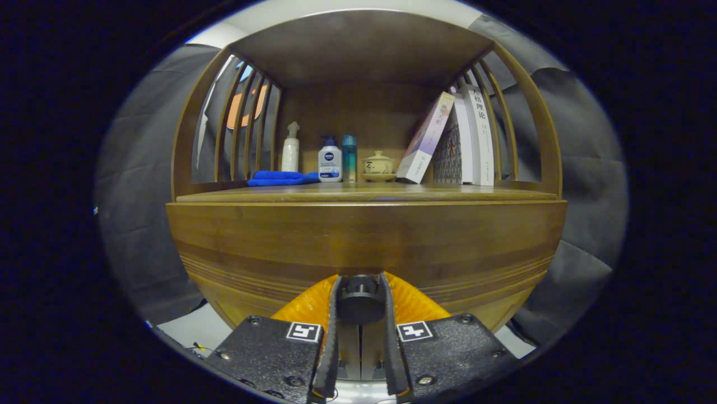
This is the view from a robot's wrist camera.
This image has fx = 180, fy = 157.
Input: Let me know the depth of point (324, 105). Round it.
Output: Roughly 45 centimeters.
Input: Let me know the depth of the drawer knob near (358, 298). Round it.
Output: Roughly 9 centimeters.
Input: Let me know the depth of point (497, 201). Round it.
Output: Roughly 12 centimeters.
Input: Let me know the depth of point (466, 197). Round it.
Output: Roughly 12 centimeters.
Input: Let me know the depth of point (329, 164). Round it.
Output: Roughly 43 centimeters.
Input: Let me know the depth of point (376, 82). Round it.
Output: Roughly 43 centimeters.
